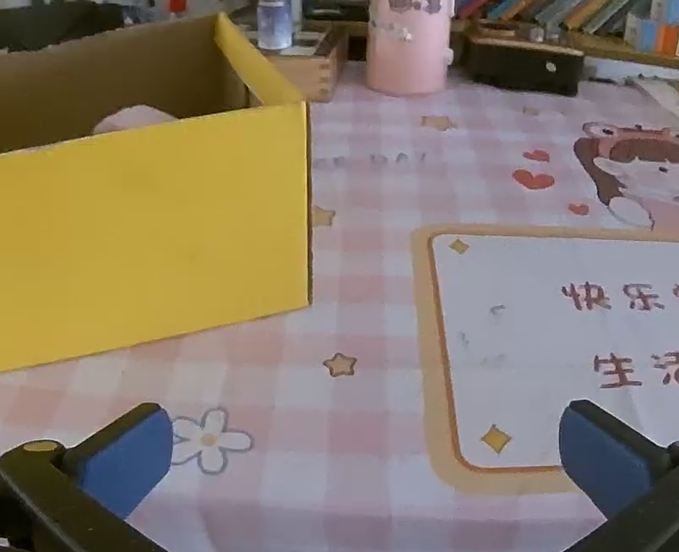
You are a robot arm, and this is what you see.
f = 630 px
distant one of the spot at (515, 106), the spot at (602, 169): The spot at (515, 106).
the spot at (676, 185)-the spot at (577, 386) closer to camera: The spot at (577, 386).
range the spot at (478, 508) to the spot at (669, 151): 18 inches.
the spot at (577, 386) → the spot at (515, 106) length: 15 inches.
depth to the spot at (669, 151): 21 inches.
line length the spot at (676, 185) to the spot at (210, 439): 17 inches.
range to the spot at (210, 439): 11 inches.
the spot at (478, 508) camera depth: 9 inches.
